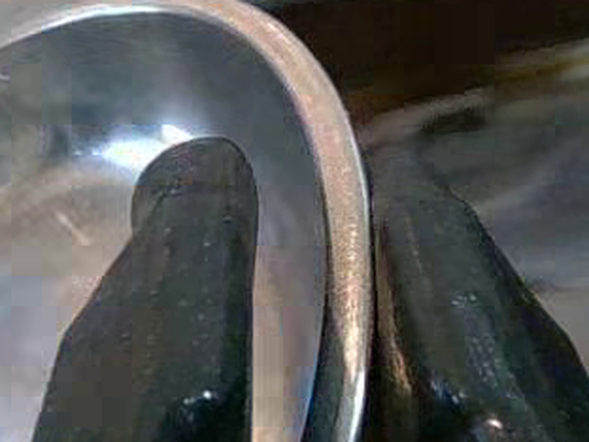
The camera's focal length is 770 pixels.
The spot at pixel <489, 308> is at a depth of 0.069 meters.
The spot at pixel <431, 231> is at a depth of 0.078 meters.
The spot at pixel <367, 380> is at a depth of 0.074 meters.
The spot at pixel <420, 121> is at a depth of 0.959 meters.
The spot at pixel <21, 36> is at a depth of 0.167 meters.
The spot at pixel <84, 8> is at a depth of 0.159 meters.
